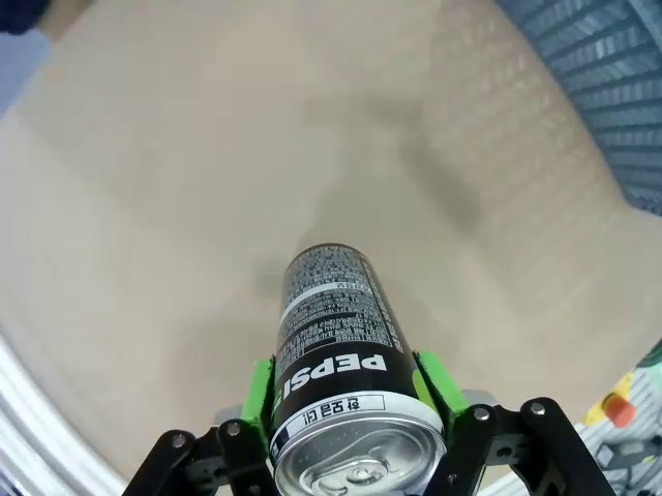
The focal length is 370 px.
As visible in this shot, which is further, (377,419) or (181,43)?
(181,43)

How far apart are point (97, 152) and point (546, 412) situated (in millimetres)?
321

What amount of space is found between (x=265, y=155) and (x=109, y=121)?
0.133 meters

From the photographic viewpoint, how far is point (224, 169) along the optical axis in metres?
0.248

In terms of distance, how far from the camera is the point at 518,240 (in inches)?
10.29

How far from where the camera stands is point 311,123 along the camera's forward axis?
243mm

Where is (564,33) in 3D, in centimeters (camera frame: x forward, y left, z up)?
(18.7, -15.4, 15.9)

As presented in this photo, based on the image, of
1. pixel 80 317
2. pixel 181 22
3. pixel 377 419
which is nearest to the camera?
pixel 377 419

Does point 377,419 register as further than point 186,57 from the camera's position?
No

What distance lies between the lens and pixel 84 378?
28.5 cm

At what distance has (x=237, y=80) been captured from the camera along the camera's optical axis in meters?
0.235

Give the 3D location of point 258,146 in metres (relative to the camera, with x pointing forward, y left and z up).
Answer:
(0.246, 0.056, 0.083)

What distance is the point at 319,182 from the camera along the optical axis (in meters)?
0.252

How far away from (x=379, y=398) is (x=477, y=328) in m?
0.198

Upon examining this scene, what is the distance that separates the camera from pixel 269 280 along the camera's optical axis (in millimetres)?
266

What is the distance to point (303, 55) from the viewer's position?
0.762 feet

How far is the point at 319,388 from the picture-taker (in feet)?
0.361

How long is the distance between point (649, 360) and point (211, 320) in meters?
0.578

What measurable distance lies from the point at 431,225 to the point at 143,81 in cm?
24.2

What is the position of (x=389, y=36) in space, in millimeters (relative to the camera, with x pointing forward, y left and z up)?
(230, -36, 163)

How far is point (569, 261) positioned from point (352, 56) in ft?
0.758

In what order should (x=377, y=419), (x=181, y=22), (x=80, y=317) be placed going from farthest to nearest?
(x=80, y=317) > (x=181, y=22) > (x=377, y=419)
